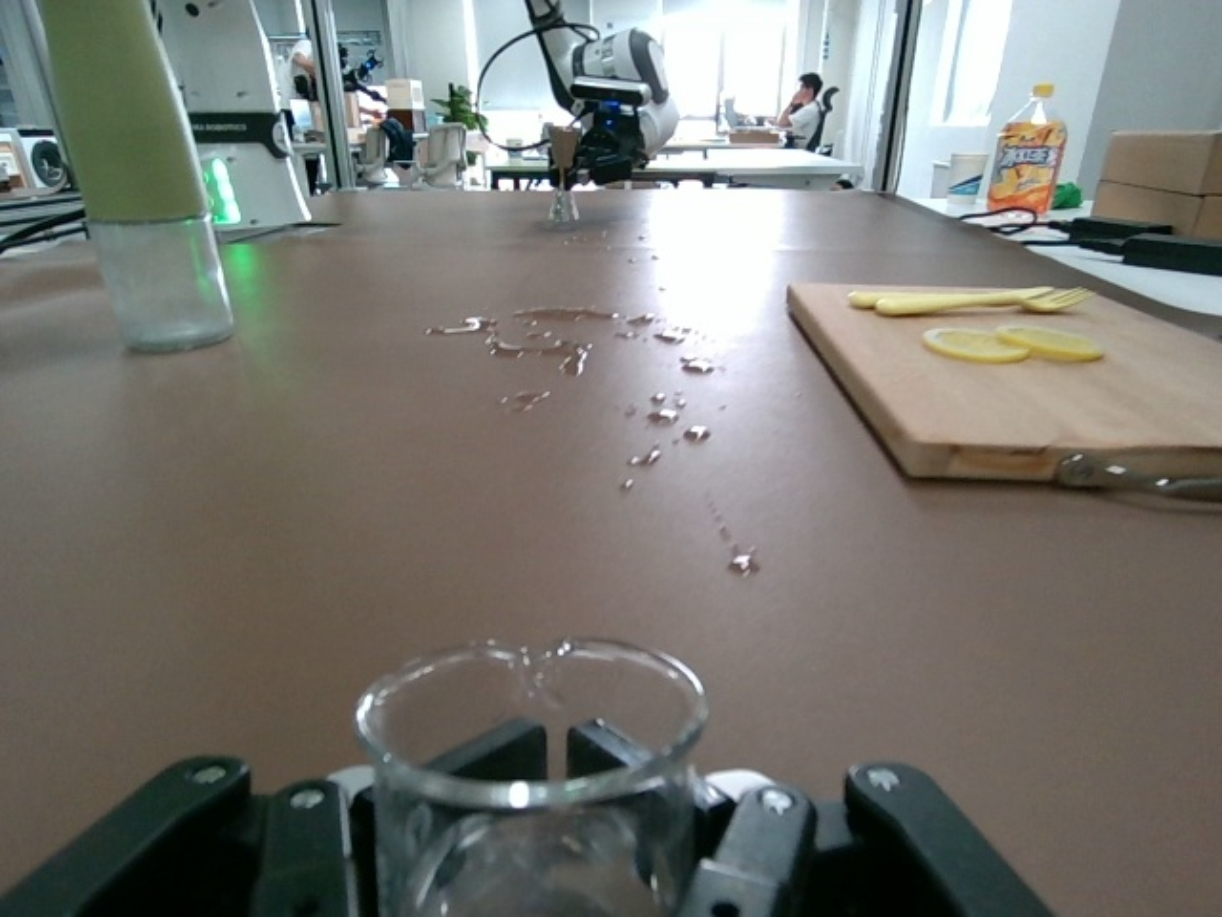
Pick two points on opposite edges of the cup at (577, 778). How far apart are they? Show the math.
Real size ≈ 5.4 cm
Endpoints: (375, 778), (692, 778)
Size in pixels = 692 − 375 = 317 px
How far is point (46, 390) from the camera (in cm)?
42.2
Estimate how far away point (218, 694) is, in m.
0.199
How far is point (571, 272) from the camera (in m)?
0.749
